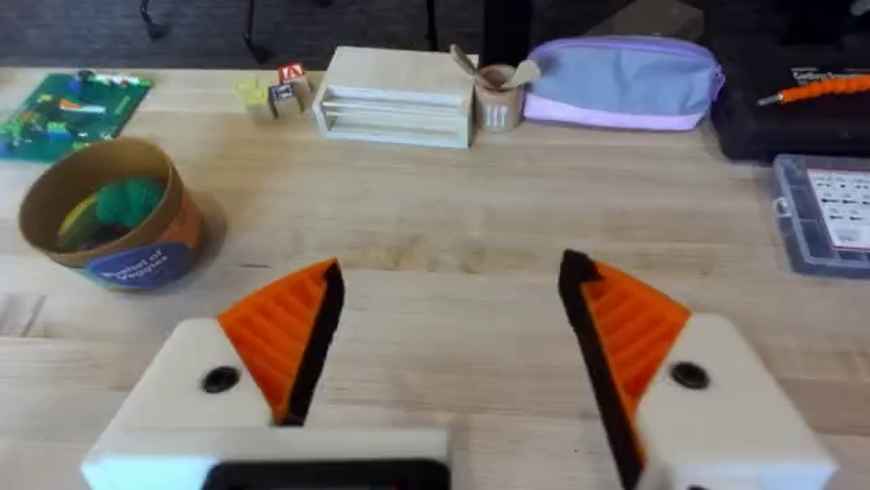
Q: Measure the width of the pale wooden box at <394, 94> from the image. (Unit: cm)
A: 12.5 centimeters
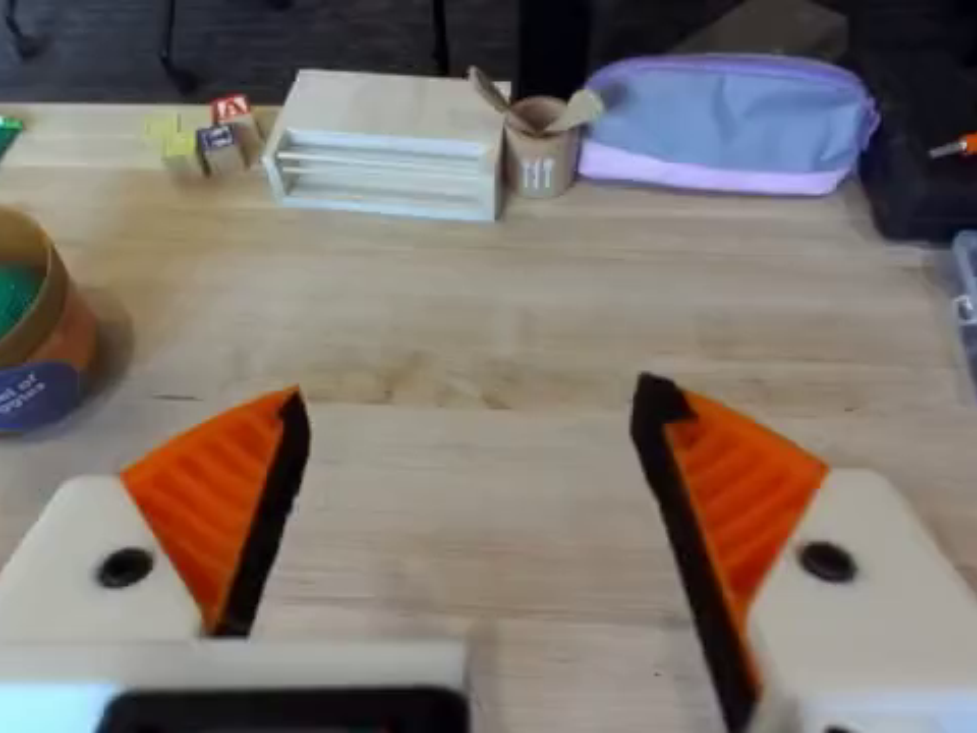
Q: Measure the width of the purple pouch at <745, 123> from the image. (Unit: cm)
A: 10.7 centimeters
